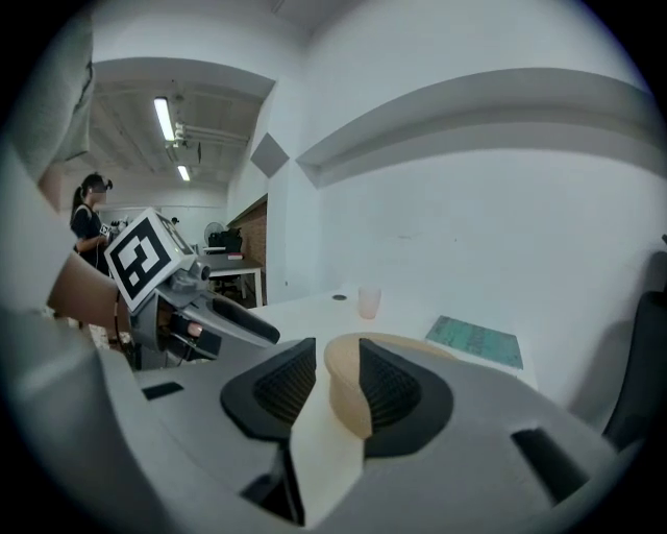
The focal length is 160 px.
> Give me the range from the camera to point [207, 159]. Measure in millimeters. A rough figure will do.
2960 mm
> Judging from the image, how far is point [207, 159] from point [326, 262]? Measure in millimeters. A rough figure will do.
4663 mm
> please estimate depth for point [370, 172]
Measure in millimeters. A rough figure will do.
632 mm
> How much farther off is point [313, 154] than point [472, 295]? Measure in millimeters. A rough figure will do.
384 mm
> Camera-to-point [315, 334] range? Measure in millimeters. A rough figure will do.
413 mm
